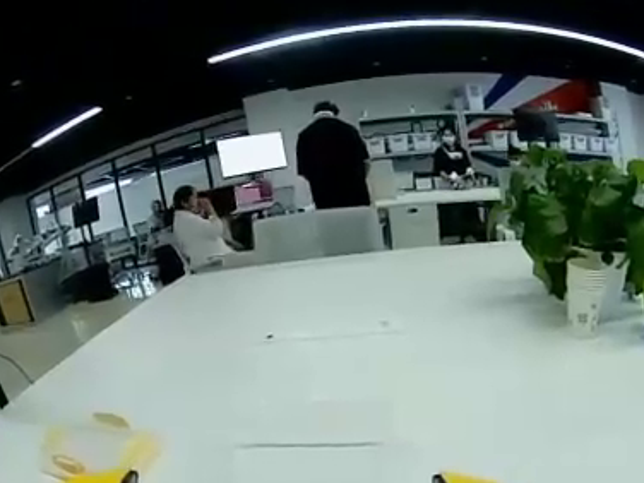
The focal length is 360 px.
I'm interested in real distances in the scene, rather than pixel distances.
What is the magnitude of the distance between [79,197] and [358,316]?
5160mm

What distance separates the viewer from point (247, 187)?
290.5cm

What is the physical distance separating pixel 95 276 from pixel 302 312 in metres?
4.03

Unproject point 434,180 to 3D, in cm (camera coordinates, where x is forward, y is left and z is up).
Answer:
(374.7, -121.7, 68.4)

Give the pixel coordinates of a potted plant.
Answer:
(591,232)

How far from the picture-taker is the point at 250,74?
13.547 feet

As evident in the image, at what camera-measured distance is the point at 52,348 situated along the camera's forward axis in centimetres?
228.0

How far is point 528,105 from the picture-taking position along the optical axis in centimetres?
403.9

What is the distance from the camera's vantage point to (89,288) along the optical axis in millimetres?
3708

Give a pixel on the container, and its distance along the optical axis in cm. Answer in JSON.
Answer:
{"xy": [98, 449], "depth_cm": 33.1}

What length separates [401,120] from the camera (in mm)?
4233

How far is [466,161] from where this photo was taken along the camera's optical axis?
356.7cm

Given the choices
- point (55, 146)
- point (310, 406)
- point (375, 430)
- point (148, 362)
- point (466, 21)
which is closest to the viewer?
point (375, 430)

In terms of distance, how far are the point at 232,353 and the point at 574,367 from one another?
1.795ft

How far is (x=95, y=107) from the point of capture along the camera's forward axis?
3283 millimetres

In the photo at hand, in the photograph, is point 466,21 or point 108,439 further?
point 466,21

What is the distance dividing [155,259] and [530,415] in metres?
3.89

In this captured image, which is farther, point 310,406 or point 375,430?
point 310,406

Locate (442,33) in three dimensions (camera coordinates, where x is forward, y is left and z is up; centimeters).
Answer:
(361.3, -148.0, 253.0)
